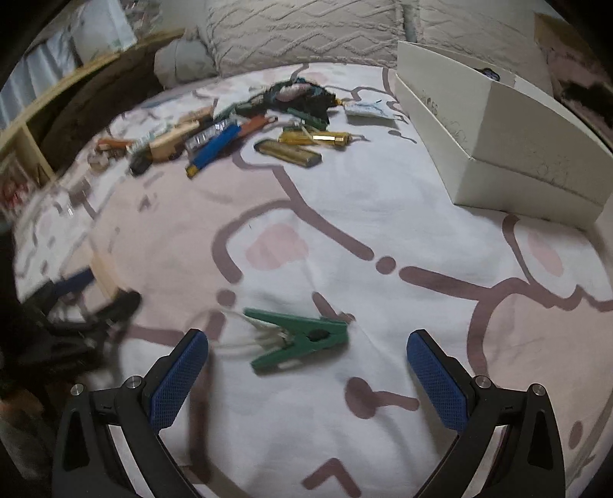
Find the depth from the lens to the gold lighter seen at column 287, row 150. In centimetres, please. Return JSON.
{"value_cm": 22}
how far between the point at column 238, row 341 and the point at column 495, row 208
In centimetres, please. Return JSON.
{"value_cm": 24}
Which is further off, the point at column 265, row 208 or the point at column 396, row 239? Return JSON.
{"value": "point at column 265, row 208"}
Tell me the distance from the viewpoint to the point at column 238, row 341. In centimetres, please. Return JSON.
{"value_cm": 12}
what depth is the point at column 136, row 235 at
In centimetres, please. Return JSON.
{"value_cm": 19}
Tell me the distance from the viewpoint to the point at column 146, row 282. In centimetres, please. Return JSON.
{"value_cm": 15}
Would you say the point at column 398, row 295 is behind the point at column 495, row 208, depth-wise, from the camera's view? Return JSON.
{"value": false}
